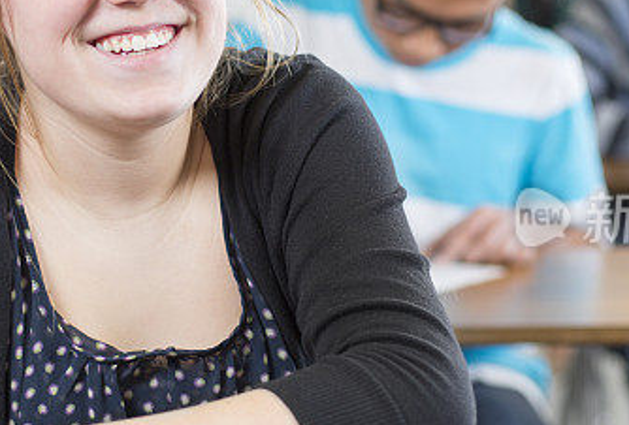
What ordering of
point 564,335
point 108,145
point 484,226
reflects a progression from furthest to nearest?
1. point 484,226
2. point 564,335
3. point 108,145

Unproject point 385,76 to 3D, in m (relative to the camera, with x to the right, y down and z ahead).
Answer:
(0.11, -0.21, 2.43)

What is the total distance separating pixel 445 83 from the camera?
2418mm

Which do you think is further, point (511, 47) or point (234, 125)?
point (511, 47)

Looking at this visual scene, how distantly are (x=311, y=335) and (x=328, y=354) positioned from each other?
39mm

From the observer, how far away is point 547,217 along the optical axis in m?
2.41

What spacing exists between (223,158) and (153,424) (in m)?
0.39

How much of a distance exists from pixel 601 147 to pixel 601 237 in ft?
3.19

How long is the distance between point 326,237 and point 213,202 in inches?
5.5

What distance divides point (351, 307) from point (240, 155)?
0.22 meters

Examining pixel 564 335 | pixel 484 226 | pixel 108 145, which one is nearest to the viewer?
pixel 108 145

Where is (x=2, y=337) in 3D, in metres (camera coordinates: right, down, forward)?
(-0.25, 0.10, 1.25)

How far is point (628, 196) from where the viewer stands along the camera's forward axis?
3109 millimetres

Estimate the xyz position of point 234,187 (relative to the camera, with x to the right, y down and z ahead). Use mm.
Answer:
(-67, -21, 1324)

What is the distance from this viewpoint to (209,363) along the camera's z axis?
4.20 ft

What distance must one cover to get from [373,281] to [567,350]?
2566 millimetres

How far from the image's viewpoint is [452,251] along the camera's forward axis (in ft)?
7.16

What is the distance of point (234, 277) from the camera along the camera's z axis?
131cm

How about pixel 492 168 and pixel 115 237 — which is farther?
pixel 492 168

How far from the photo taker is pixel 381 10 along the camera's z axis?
2399 millimetres

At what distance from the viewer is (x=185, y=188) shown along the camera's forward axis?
1.35 meters

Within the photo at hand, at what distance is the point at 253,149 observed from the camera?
1328 millimetres

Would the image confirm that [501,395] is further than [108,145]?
Yes
